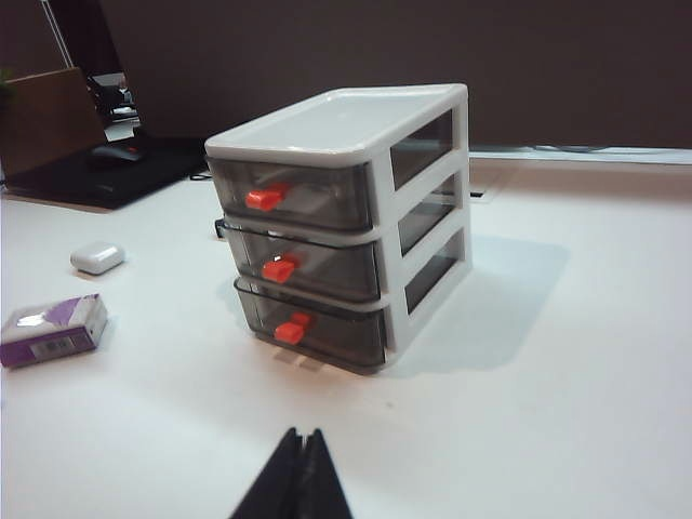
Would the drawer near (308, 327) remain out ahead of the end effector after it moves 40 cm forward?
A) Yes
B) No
B
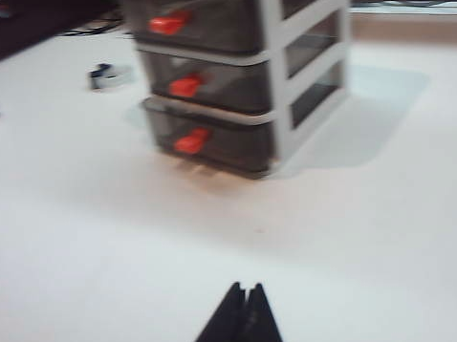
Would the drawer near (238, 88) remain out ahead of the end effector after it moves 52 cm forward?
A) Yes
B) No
B
